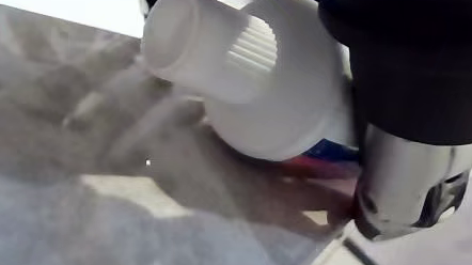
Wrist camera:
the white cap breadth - 2 cm.
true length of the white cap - 3 cm.
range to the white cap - 7 cm.
